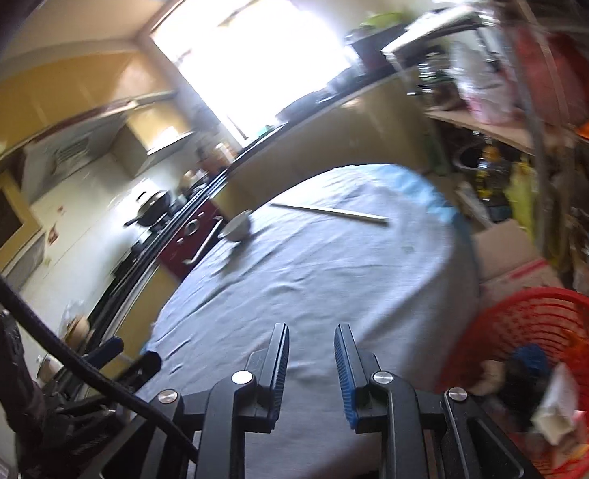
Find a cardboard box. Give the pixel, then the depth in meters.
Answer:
(507, 254), 0.359 meters

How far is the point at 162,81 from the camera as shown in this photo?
5.561ft

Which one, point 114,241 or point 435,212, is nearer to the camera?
point 435,212

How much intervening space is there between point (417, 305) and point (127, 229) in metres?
1.75

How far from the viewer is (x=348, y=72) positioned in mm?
1502

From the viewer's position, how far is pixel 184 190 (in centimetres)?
196.2

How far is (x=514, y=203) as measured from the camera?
45.6 cm

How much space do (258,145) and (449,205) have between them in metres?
1.50

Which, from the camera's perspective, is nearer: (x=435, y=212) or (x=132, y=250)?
(x=435, y=212)

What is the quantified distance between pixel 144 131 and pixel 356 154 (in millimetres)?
1522

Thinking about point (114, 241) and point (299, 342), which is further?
point (114, 241)

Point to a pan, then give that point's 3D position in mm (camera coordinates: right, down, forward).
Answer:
[154, 206], at (-838, -217, 1323)

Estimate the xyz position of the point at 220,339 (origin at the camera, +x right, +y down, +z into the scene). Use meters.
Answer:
(-0.140, 0.181, 0.421)

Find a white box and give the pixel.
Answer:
(558,404)

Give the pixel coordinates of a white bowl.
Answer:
(237, 226)

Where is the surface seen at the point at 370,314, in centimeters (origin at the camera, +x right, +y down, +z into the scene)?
(8.6, 8.4, 26.3)

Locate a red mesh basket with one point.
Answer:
[548,315]

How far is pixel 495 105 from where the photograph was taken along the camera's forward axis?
1.214ft

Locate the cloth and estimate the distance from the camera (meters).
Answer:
[325,279], 0.371 meters

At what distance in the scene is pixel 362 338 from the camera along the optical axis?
244mm

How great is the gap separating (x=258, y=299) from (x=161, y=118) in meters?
1.97

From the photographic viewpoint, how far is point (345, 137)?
57.91 inches

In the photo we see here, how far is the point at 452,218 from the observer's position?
277mm
